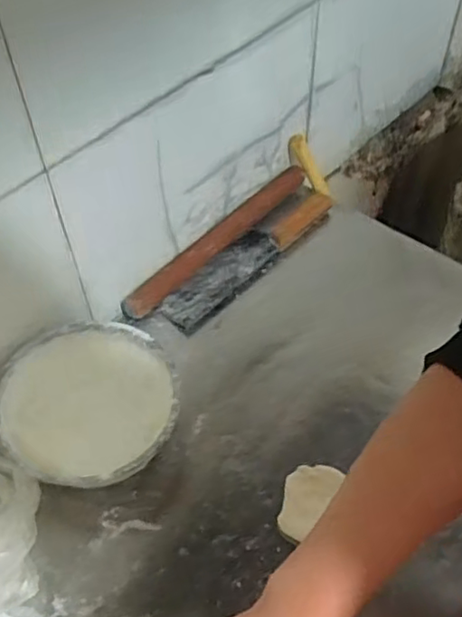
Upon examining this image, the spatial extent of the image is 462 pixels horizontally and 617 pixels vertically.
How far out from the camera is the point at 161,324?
0.820 m

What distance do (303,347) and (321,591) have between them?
46.3cm

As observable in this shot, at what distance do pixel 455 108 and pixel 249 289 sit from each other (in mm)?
731

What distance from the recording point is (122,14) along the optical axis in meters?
0.567

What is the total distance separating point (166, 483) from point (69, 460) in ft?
0.383

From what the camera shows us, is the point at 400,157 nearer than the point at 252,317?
No

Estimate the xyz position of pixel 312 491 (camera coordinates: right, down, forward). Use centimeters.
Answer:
(9.1, 20.5, 66.1)

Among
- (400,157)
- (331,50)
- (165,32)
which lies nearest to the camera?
(165,32)

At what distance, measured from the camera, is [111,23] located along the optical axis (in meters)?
0.564

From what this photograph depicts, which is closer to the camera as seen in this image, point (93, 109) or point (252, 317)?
point (93, 109)

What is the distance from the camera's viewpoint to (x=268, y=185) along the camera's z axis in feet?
3.122

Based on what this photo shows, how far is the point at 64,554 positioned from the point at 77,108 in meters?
0.454

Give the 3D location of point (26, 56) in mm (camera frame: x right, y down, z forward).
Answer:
(-170, -204, 559)

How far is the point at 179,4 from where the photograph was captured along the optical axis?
0.621 metres

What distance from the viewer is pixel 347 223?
0.922m

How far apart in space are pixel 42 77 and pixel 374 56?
0.608m

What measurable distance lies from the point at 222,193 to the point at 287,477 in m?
0.414

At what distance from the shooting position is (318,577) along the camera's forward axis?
14.32 inches

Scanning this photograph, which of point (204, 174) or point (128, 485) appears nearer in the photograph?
point (128, 485)

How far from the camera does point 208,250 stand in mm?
885

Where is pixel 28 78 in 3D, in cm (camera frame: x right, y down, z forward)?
(-17.9, -19.7, 58.8)

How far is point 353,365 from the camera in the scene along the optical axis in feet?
2.542

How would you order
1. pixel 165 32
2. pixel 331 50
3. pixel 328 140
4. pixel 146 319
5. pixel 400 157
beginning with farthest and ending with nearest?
pixel 400 157 → pixel 328 140 → pixel 331 50 → pixel 146 319 → pixel 165 32
